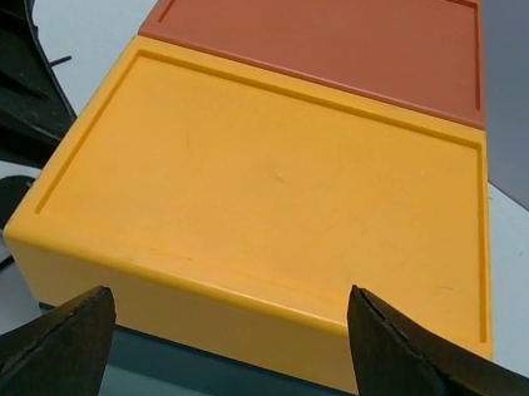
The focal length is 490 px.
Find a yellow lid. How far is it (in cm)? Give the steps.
Location: (248, 188)
Edge pixels: (53, 157), (488, 281)
Span in pixels = sqrt((488 - 53)^2 + (281 - 157)^2) = 452 px
Actual span: about 22.6 cm
Distance from the camera = focal length * actual span / span in pixels = 490 * 22.6 / 452 = 24.5 cm
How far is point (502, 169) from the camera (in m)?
0.604
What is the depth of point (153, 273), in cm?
22.0
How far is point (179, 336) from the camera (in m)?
0.264
